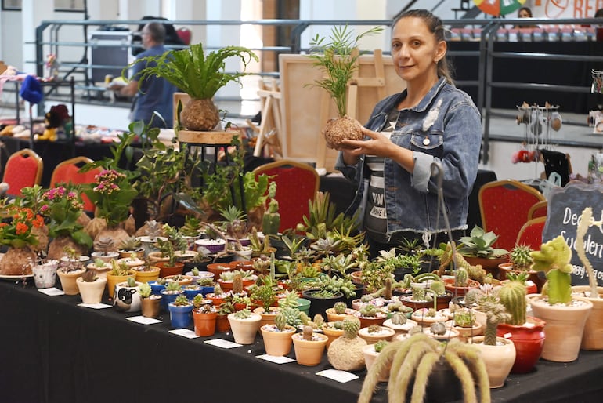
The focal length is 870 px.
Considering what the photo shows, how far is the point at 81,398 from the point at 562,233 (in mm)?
1378

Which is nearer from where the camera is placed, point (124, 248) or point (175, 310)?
point (175, 310)

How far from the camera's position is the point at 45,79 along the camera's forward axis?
707 centimetres

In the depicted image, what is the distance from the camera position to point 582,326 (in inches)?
74.9

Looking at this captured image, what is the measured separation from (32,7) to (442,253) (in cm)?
1282

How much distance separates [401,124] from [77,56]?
13288 mm

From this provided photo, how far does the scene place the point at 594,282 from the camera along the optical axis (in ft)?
6.59

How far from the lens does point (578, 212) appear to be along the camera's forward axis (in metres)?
2.25

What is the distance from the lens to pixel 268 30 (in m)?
14.6

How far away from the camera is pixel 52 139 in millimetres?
6188

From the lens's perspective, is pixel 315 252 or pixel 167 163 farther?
pixel 167 163

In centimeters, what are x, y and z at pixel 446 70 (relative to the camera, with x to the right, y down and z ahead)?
(45, -41, 269)

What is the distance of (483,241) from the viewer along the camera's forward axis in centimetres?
241

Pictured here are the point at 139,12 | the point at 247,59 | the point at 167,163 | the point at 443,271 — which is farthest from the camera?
the point at 139,12

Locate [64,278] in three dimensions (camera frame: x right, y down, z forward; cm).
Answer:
(-68, 22, 248)

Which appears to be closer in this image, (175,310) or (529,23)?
(175,310)

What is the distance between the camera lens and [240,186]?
3230 mm

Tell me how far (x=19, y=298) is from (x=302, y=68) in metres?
2.64

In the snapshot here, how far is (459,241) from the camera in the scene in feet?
8.55

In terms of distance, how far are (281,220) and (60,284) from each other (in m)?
1.85

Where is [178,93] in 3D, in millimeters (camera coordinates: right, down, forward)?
(-787, -691, 5562)

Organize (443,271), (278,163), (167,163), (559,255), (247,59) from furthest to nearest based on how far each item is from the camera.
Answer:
1. (247,59)
2. (278,163)
3. (167,163)
4. (443,271)
5. (559,255)

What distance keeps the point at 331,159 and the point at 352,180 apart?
2.06 metres
